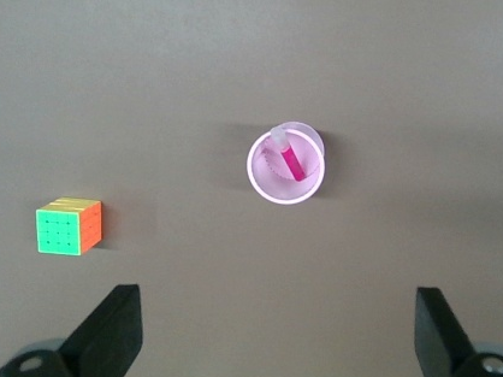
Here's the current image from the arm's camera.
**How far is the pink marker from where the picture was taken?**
around 20.8 in

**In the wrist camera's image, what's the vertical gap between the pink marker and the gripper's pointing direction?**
1.4 in up

